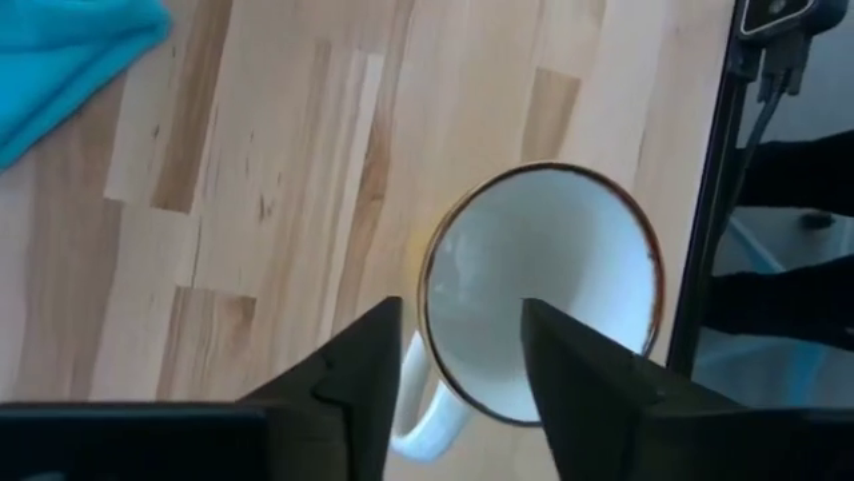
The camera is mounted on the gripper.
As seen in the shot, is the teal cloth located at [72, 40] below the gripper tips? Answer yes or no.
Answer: No
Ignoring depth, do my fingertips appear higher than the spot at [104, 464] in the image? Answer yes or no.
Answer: Yes
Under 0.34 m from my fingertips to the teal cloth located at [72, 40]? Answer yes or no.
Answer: Yes
